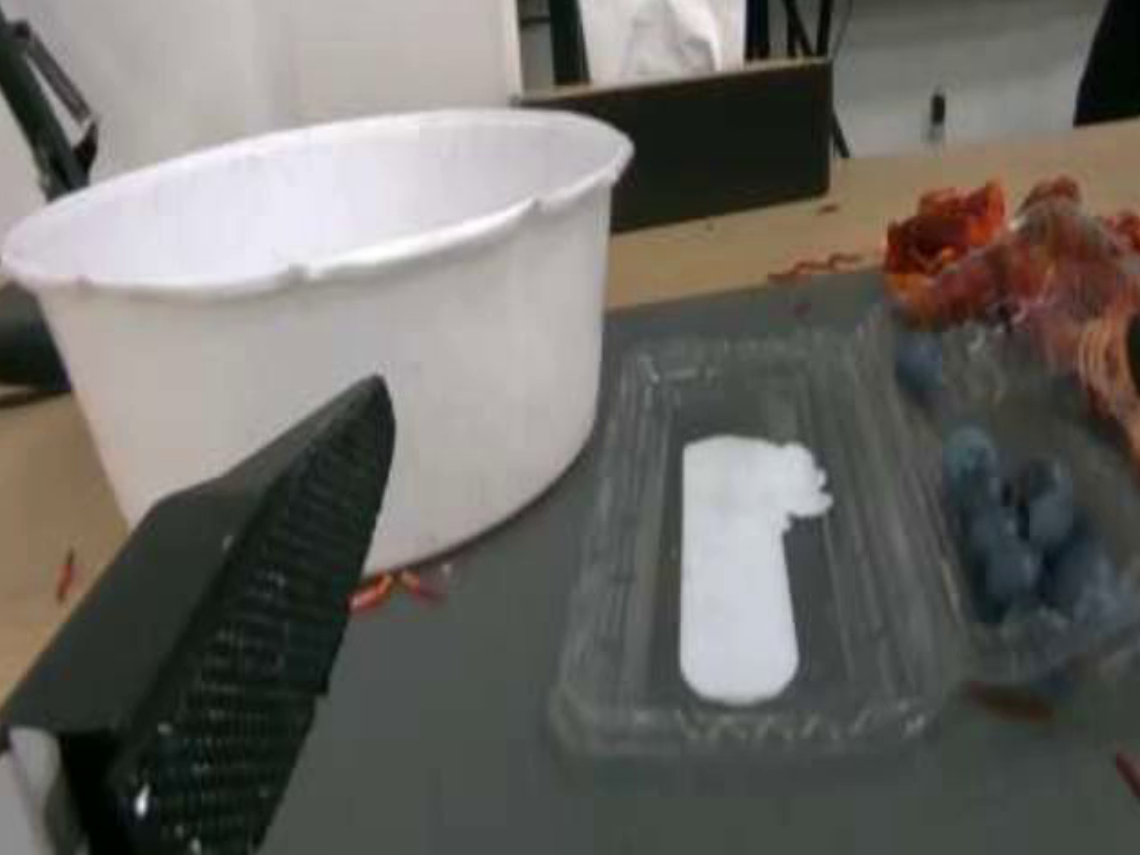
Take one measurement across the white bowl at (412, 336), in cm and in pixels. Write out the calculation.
Actual span ≈ 18.1 cm
Edges: (75, 397), (604, 303)
Apparent span = √((604 - 75)² + (397 - 303)²) = 537 px
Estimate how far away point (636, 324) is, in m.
0.443
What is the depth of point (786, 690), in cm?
24.3
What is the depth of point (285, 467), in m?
0.094
